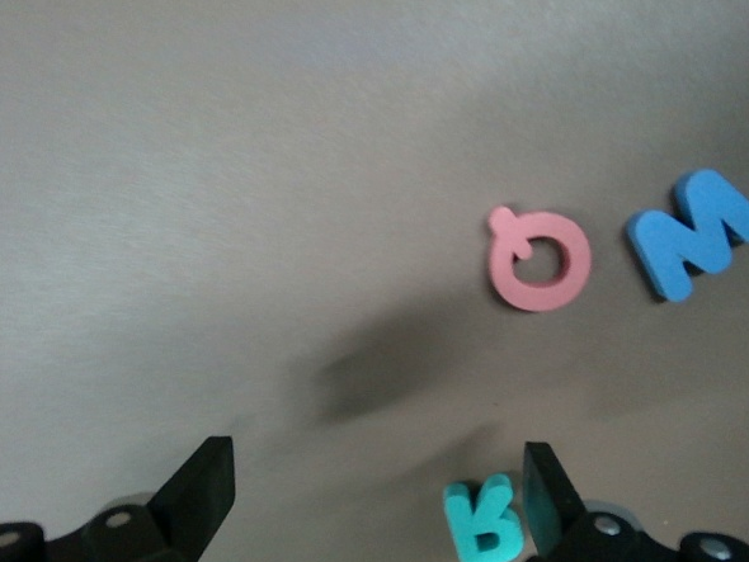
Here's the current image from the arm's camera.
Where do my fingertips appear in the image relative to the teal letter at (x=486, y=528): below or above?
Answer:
above
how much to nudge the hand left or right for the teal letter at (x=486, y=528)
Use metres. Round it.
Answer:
0.04 m right
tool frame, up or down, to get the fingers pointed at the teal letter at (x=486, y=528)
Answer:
down
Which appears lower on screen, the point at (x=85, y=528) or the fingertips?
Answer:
the point at (x=85, y=528)
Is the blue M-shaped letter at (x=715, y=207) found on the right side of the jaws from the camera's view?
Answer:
yes
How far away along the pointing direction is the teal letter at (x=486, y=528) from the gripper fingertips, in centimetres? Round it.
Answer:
about 1 cm
